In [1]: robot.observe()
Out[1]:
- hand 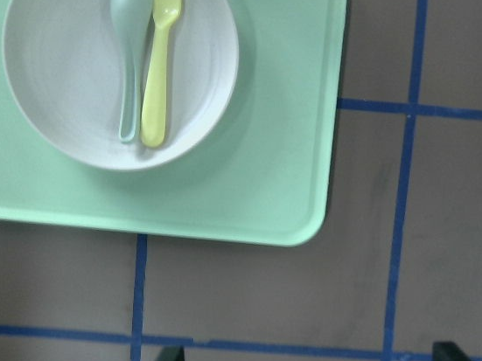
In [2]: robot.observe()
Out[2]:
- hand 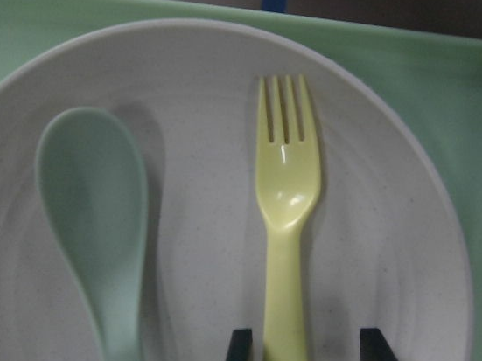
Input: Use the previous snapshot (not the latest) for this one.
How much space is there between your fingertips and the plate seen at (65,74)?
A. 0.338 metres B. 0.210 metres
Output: A.
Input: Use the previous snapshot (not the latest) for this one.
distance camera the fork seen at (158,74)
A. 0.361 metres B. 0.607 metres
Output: A.
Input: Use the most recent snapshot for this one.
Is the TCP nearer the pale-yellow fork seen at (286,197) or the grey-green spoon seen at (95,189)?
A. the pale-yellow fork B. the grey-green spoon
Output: A.
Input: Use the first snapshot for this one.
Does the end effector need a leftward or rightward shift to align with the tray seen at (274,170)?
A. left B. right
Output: A.
